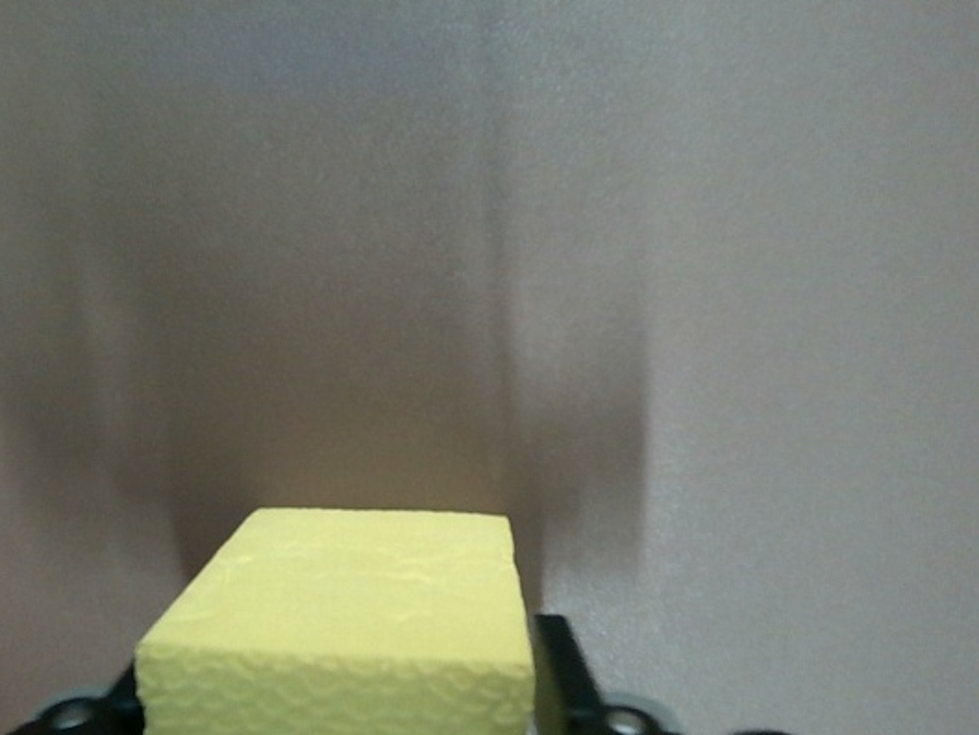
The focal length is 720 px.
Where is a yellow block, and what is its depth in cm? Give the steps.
Location: (337, 678)
Edges: (137, 670), (532, 670)
Size in the image = 532 - 137 = 395 px
Real size: about 5.8 cm
Distance = focal length * real size / size in the image = 720 * 5.8 / 395 = 10.6 cm
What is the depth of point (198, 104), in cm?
15.3
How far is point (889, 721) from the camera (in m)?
0.17
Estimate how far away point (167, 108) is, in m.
0.15
